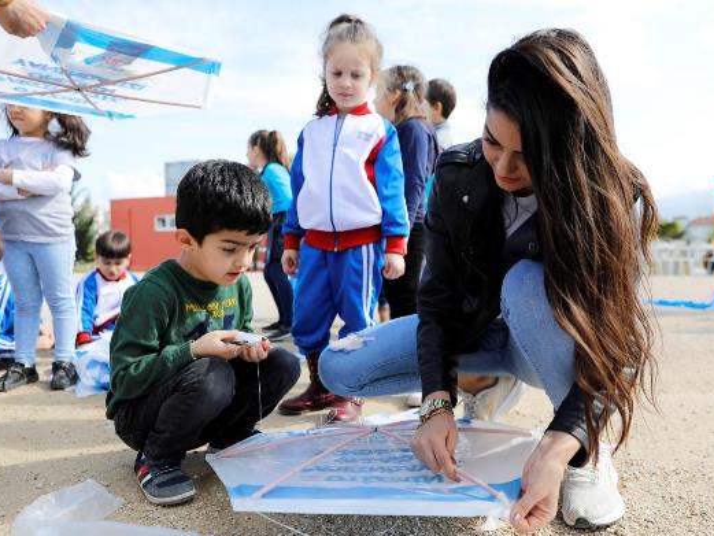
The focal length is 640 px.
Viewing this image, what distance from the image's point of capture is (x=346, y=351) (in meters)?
1.77

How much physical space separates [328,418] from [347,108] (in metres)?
1.13

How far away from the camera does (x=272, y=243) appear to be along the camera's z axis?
170 inches

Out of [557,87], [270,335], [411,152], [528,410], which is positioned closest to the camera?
[557,87]

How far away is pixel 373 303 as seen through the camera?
7.85 ft

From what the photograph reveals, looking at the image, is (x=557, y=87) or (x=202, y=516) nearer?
(x=557, y=87)

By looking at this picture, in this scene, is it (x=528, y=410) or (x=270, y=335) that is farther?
(x=270, y=335)

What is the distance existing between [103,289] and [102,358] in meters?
0.68

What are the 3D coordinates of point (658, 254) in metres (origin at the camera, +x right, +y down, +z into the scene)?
(6.80, -0.31, 14.18)

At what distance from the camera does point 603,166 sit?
1198 millimetres

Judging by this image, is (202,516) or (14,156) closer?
(202,516)

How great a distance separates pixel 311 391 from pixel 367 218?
25.9 inches

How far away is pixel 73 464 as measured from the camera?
5.85ft

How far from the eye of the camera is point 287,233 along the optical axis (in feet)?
8.47

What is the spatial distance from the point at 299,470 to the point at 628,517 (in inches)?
28.5

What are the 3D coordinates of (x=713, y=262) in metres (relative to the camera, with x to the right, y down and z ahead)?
(7.50, -0.12, 13.19)

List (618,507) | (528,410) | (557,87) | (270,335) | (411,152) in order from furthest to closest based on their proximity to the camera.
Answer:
1. (270,335)
2. (411,152)
3. (528,410)
4. (618,507)
5. (557,87)

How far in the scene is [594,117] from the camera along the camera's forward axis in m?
1.16

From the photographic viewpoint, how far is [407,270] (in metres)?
2.87

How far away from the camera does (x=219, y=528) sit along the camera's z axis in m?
1.34

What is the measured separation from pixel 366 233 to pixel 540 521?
1400mm

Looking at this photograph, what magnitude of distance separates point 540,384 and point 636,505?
1.11ft

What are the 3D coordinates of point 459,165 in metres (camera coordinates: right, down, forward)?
(0.24, -0.24, 1.50)
